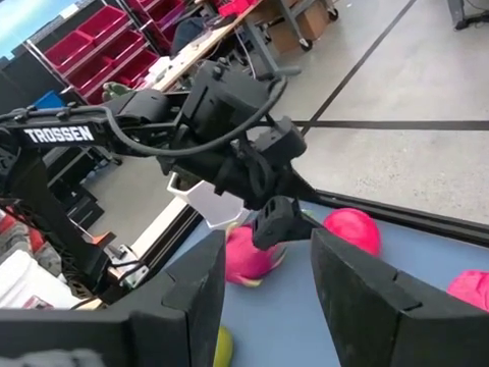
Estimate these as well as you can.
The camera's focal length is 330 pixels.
Counting only the direction the gripper points, the pink dragon fruit at column 251, row 263 is ahead of the jaw tips by 340 millimetres.
In the gripper's camera frame, the direction toward the pink dragon fruit at column 251, row 263 is down.
